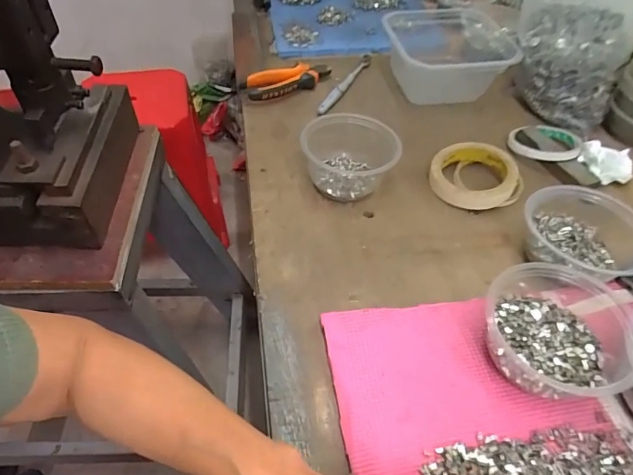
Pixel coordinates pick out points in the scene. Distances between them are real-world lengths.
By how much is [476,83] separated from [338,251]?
1.157 feet

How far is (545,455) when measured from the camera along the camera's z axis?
350mm

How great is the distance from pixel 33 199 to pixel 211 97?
121.9cm

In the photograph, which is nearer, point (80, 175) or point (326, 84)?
point (80, 175)

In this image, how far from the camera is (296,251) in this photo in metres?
0.483

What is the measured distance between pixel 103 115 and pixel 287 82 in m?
0.274

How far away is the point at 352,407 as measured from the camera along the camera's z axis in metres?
0.368

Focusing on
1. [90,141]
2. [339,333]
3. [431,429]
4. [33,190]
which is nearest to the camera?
[431,429]

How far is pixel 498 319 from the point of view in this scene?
395 mm

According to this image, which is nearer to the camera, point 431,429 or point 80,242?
point 431,429

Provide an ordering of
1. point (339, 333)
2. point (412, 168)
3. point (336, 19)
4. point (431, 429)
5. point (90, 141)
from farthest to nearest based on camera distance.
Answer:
point (336, 19), point (412, 168), point (90, 141), point (339, 333), point (431, 429)

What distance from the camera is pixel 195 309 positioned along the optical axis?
47.12 inches

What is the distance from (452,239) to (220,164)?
1.234 m

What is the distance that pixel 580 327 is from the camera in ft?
1.310

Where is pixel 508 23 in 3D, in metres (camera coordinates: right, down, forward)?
(0.338, -0.378, 0.794)

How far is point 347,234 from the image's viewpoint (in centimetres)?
50.3

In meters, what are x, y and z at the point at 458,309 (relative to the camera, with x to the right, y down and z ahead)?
(0.138, 0.070, 0.436)

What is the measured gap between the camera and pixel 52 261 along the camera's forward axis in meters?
0.489

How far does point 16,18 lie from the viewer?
0.378 metres

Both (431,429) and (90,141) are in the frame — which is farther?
(90,141)

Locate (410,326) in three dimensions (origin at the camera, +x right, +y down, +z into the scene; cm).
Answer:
(8.7, 8.4, 41.7)

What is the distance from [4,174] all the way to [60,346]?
237mm

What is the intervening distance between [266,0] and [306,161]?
48.2 cm
